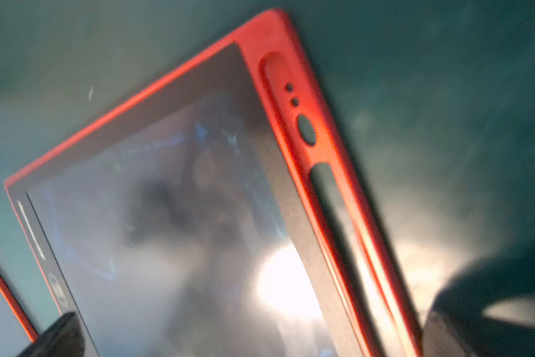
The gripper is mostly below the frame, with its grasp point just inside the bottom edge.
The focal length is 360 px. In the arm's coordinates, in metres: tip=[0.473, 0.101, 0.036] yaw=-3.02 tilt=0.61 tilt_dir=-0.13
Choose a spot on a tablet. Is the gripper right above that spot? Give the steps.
Tablet: at (189, 249)
Going straight down, the gripper lands at: (302, 288)
Error right in the picture ≈ -0.048 m
Error up in the picture ≈ -0.006 m, ignoring height (the point only appears above the landing spot because of the viewpoint)
Picture right, in the arm's axes = (cos(yaw), sin(yaw)) = (cos(-3.02), sin(-3.02)) = (-0.993, -0.121)
Picture up, in the arm's axes = (-sin(yaw), cos(yaw)) = (0.121, -0.993)
Move = error right · picture right + error up · picture up = -0.048 · (-0.993, -0.121) + (-0.006) · (0.121, -0.993) = (0.047, 0.012) m
New position = tip + move = (0.473, 0.101) + (0.047, 0.012) = (0.520, 0.113) m
Length of the move = √(0.047² + 0.012²) = 0.049 m
Lined up (within 0.02 m)? 0.049 ≥ 0.02, so no
